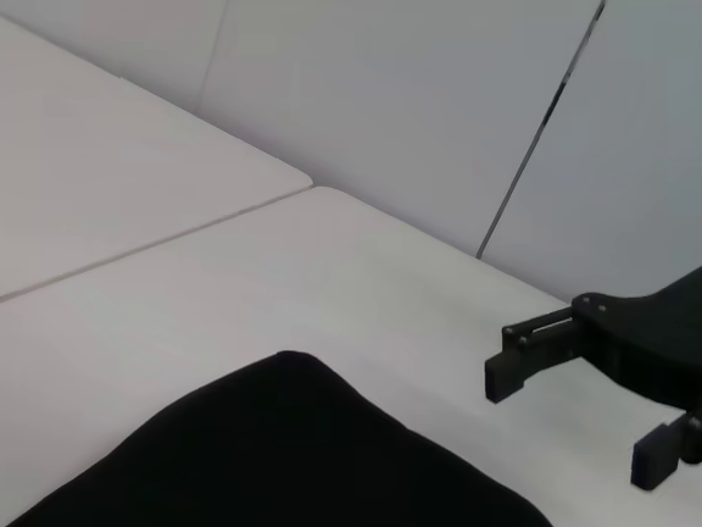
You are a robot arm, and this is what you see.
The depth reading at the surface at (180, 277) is 535 millimeters.
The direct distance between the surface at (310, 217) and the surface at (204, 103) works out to 250 millimeters.
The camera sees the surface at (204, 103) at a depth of 889 millimeters.
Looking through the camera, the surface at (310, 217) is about 736 millimeters away.
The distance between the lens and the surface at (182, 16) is 863 millimeters.
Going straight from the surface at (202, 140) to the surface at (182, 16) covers 159 millimeters.
